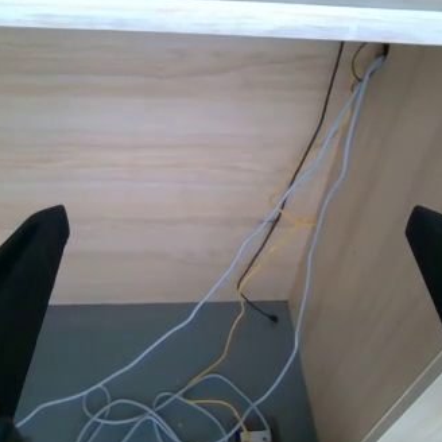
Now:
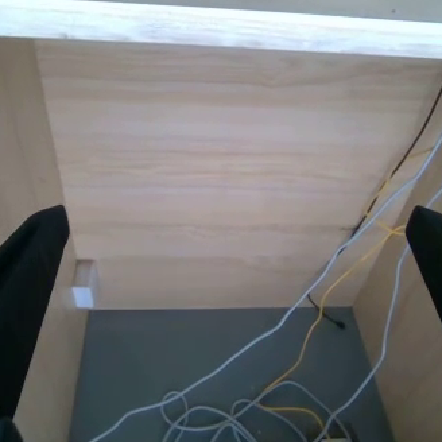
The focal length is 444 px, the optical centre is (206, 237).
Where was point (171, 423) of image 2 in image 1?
[91, 416]
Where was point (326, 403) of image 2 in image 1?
[249, 396]
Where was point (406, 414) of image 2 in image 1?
[323, 405]
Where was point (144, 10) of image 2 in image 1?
out of view
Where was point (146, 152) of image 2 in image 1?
[49, 145]
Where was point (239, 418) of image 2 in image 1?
[159, 411]
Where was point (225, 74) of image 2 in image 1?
[114, 66]
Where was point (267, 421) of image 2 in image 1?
[189, 413]
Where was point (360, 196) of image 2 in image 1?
[274, 188]
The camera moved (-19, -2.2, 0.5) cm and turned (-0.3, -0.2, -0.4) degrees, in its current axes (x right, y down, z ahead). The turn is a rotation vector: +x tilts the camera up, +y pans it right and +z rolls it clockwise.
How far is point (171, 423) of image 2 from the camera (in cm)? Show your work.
Match in image 1: (91, 416)
Lens distortion: small
With the camera's turn undone = (91, 416) rotated by (0.3, 0.2, 0.4) degrees = (92, 412)
Disparity in x = 92 − 171 = -79 px
Pixels from centre = 92 − 206 = -114 px
Depth = (focal length × move right − pixels from centre × move ahead) ÷ disparity = (444 × (-19) − (-114) × 0.5) ÷ (-79) = (-8436 − (-57)) ÷ (-79) = -8379 ÷ (-79) = 106.1 cm
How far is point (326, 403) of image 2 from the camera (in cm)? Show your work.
Match in image 1: (249, 396)
Lens distortion: small
With the camera's turn undone = (249, 396) rotated by (0.3, 0.2, 0.4) degrees = (249, 394)
Disparity in x = 249 − 326 = -77 px
Pixels from centre = 249 − 206 = 43 px
Depth = (focal length × move right − pixels from centre × move ahead) ÷ disparity = (444 × (-19) − 43 × 0.5) ÷ (-77) = (-8436 − 21.5) ÷ (-77) = -8457.5 ÷ (-77) = 109.8 cm
